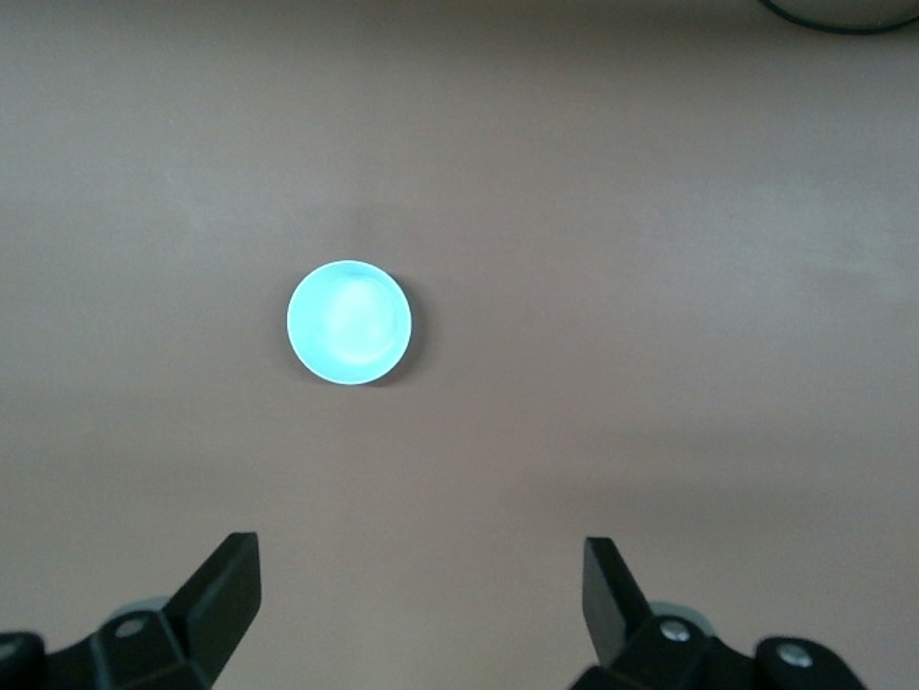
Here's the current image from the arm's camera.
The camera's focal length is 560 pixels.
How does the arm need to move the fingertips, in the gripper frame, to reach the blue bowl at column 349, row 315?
4.0 inches to the left, 1.7 inches up and 16.5 inches forward to get there.

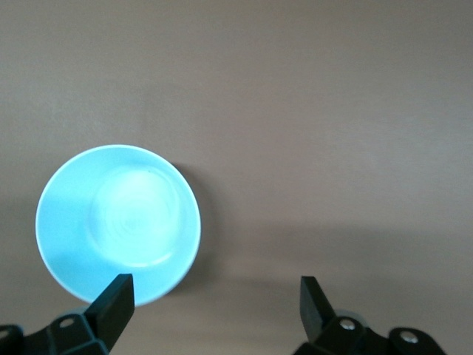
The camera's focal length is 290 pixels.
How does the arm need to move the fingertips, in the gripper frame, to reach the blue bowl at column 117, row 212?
3.7 inches to the left, 0.8 inches up and 3.4 inches forward to get there.

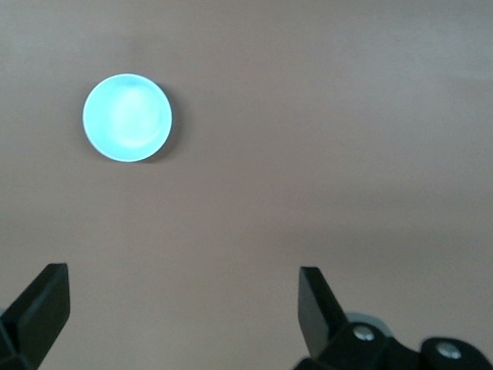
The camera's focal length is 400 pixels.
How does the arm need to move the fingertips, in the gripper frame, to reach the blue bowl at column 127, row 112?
4.3 inches to the left, 1.6 inches up and 16.5 inches forward to get there.

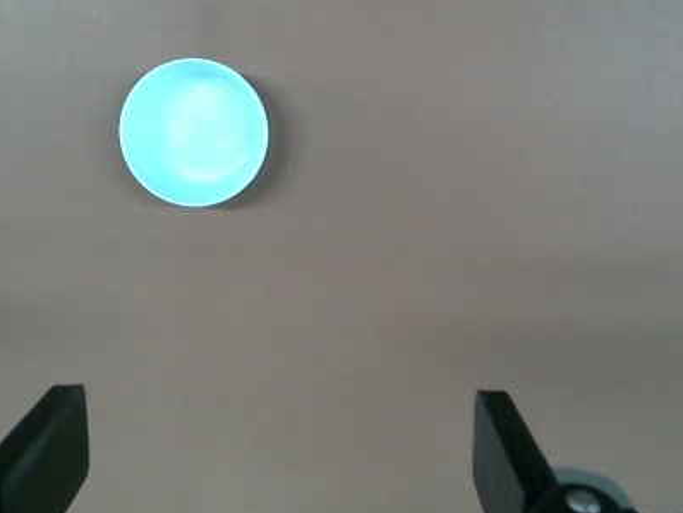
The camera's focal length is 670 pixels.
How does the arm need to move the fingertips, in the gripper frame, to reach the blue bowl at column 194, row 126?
4.0 inches to the left, 1.8 inches up and 16.4 inches forward to get there.

